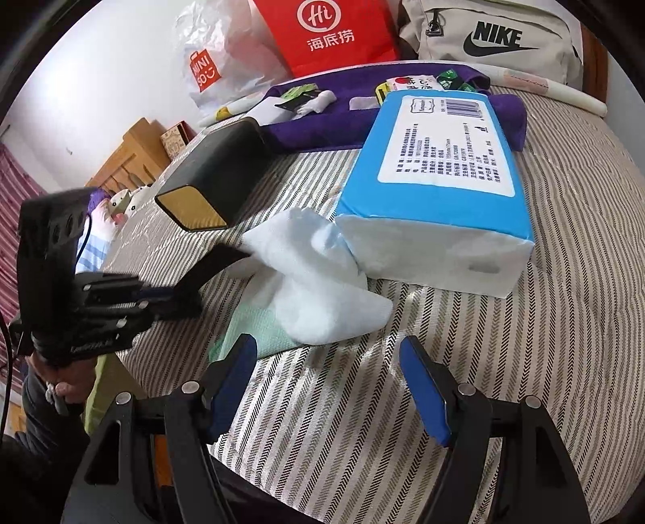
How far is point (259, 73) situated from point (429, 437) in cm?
62.4

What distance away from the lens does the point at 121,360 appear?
0.20 meters

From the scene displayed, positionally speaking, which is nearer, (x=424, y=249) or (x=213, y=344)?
(x=424, y=249)

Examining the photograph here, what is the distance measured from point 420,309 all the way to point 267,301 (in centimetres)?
8.8

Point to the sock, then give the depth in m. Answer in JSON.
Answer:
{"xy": [318, 282], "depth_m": 0.121}

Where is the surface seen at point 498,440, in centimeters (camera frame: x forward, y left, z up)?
(8.2, -8.7, -8.5)

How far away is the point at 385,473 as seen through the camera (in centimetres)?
9.4

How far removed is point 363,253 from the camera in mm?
125

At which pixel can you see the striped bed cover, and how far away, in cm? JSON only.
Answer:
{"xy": [503, 362], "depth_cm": 10.1}

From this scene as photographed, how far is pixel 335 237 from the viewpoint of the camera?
12.7 cm

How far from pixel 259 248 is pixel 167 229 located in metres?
0.24

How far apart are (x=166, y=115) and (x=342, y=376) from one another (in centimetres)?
108.1

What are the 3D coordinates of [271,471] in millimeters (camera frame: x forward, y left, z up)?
(108, 33, -115)

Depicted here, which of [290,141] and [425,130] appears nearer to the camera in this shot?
[425,130]

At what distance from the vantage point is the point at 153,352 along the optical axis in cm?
18.1

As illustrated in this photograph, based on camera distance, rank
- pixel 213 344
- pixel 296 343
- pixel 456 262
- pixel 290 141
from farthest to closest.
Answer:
1. pixel 290 141
2. pixel 213 344
3. pixel 296 343
4. pixel 456 262

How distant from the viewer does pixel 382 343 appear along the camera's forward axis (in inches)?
5.17

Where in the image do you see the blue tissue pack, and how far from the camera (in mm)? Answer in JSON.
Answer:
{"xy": [435, 161], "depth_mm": 102}

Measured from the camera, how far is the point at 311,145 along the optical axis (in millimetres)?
245

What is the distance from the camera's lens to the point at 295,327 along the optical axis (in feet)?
0.42
